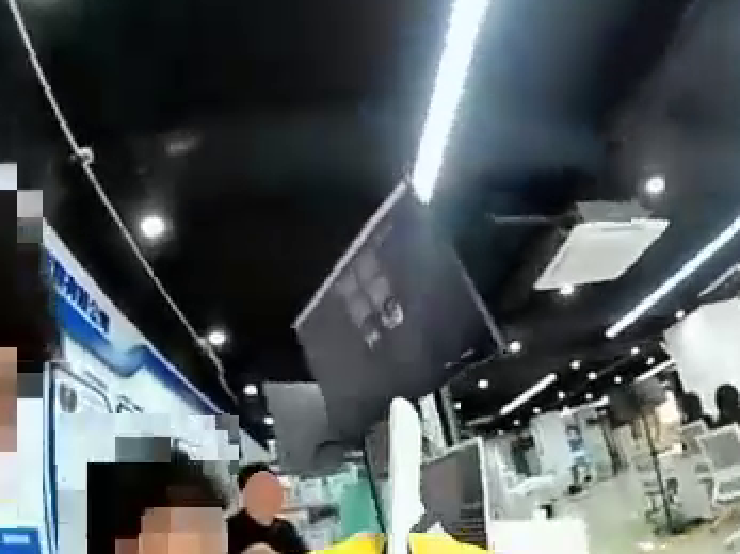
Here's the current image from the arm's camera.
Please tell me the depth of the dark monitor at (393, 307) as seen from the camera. It's roughly 88 cm from the lens.
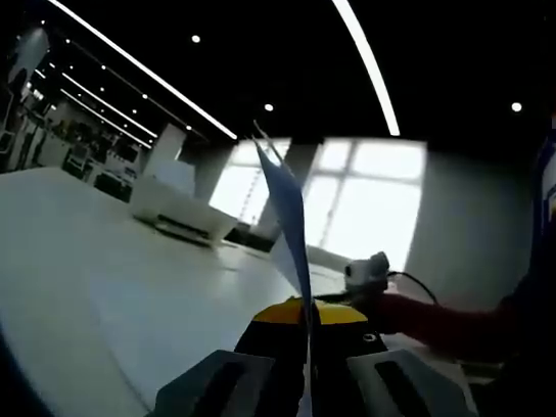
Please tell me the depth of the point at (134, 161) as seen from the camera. It's roughly 508 cm from the lens.
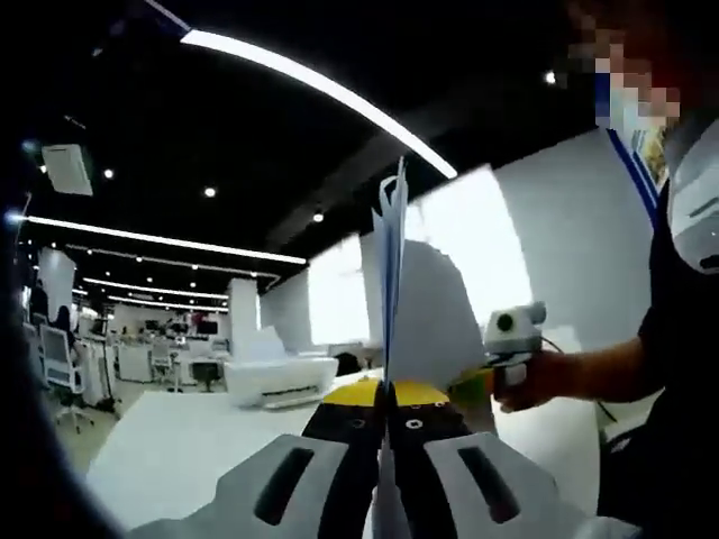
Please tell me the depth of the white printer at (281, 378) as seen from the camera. It's roughly 73 cm from the lens.
